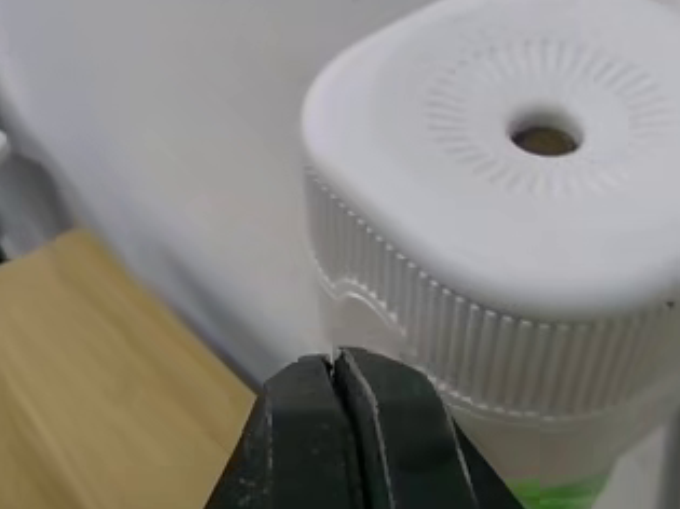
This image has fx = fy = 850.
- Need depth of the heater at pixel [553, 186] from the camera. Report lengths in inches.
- 3.9 in
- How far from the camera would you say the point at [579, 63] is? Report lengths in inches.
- 4.5 in
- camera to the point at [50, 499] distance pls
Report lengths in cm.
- 39.1 cm
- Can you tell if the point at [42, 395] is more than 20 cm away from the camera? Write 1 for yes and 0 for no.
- 1
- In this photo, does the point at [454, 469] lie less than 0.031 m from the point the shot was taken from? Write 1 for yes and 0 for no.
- 0
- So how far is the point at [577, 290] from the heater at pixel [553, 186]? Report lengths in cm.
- 1.6 cm
